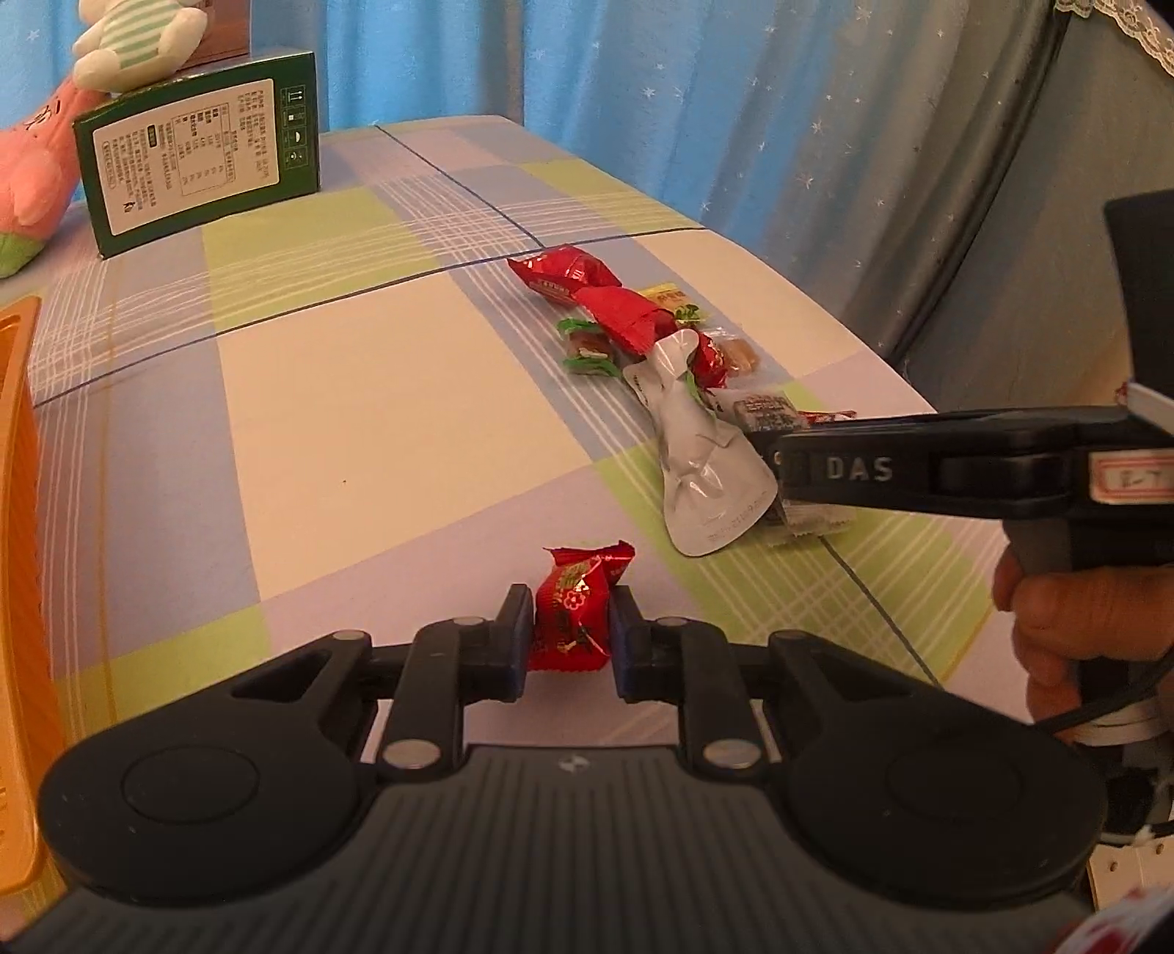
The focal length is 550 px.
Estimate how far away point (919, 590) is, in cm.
21.4
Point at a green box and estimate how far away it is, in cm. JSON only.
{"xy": [205, 144], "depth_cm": 29.5}
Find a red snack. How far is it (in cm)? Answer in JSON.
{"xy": [572, 641], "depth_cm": 13.9}
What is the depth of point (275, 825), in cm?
4.3
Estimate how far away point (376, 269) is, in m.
0.314
